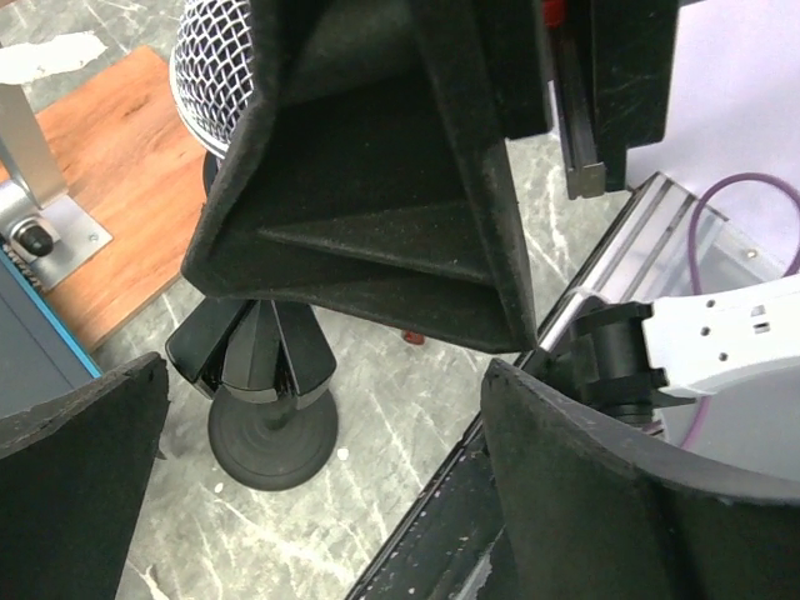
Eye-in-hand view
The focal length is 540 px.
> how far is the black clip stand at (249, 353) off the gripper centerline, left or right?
left: 2.2cm
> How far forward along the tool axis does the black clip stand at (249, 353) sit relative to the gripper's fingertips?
approx. 0.8cm
